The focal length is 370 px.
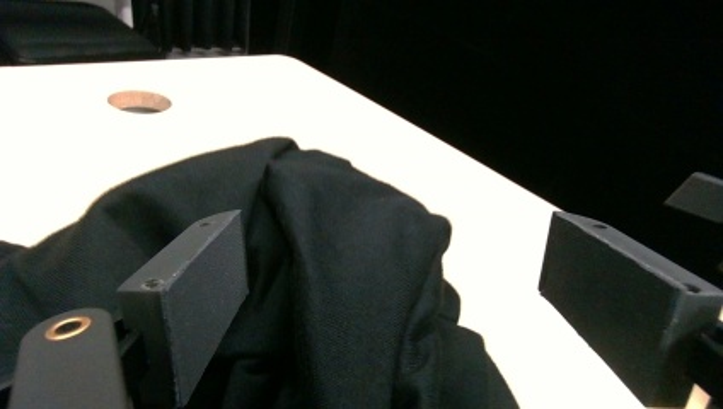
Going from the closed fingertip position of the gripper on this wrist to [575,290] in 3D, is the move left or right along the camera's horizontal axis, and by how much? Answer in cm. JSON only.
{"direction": "right", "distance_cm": 4.1}

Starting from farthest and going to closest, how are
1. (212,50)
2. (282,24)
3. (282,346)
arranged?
(212,50) → (282,24) → (282,346)

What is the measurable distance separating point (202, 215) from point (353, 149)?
0.266 m

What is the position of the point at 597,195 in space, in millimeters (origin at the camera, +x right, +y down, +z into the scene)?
(688, -28, 1072)

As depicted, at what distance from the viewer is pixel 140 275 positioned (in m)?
0.067

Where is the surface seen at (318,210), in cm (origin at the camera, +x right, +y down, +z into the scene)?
(-1.5, 0.2, 12.7)

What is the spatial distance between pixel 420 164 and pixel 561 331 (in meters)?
0.197

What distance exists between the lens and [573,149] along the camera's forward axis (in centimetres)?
107.5

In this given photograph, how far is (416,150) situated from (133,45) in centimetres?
117.0

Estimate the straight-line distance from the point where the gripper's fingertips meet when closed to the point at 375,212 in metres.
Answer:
0.021

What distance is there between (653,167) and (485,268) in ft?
3.232

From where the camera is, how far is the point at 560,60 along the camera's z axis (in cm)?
102.2

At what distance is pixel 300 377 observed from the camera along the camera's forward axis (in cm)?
8.7

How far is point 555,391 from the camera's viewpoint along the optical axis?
204 millimetres

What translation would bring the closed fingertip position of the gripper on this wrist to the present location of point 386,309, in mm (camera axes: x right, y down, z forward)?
(-2, 23, -6)

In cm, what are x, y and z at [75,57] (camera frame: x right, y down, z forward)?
(-80.1, -41.4, 102.9)

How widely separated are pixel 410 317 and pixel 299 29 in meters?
1.574

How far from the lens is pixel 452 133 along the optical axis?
128.4cm

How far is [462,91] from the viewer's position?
121.7 cm

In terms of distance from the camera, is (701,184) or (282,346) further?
(701,184)

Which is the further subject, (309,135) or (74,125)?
(309,135)

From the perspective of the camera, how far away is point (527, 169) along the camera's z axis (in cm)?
117.1

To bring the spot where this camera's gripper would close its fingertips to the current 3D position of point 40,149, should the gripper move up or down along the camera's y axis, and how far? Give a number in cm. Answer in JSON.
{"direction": "up", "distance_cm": 4.5}

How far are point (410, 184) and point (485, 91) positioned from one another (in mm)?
966

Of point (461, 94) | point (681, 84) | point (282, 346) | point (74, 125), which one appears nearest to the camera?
point (282, 346)

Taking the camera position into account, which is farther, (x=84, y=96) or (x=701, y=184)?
(x=84, y=96)

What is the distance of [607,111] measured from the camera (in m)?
0.997
